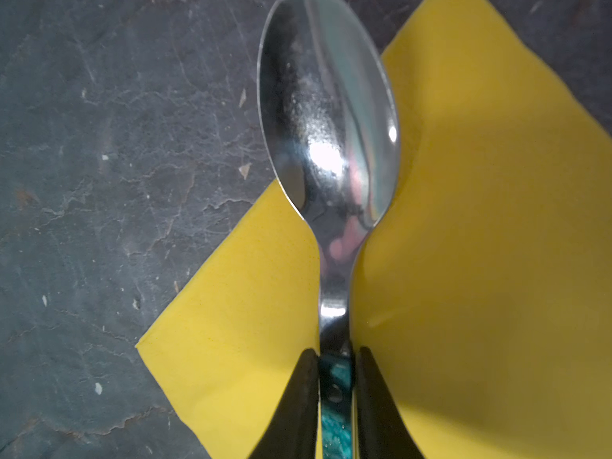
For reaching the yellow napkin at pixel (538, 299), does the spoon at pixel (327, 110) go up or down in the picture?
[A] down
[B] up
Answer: [A]
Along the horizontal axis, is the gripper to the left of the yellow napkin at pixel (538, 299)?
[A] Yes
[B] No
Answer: [A]
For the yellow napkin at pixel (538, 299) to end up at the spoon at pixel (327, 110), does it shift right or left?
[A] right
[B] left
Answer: [B]
